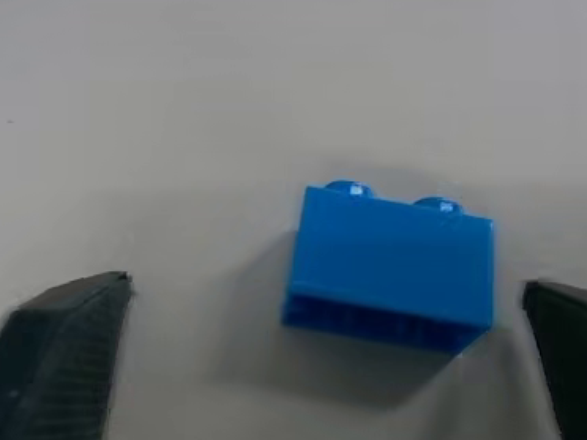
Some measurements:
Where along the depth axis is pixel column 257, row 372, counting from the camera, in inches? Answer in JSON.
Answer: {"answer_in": 4.0}
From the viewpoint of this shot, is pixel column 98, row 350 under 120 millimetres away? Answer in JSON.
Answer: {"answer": true}
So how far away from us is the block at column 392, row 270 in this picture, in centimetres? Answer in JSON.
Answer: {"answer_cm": 9.4}
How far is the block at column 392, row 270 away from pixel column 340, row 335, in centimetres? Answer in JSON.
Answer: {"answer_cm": 1.8}
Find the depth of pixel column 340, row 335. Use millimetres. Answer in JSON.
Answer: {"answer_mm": 105}
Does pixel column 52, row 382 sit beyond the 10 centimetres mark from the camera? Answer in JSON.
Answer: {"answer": false}
